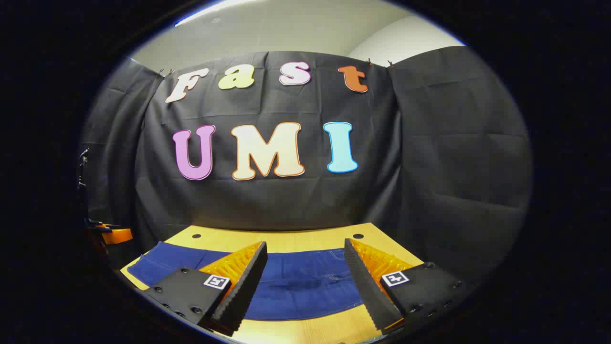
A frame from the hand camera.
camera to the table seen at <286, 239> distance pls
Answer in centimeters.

Roughly 63.6 centimeters.

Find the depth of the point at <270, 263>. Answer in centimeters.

I'd estimate 45.0 centimeters.

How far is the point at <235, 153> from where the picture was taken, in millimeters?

It's about 640 millimeters away.

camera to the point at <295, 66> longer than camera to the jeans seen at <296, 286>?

Yes

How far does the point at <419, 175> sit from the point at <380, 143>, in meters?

Just about 0.321 meters.

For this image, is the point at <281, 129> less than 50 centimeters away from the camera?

No

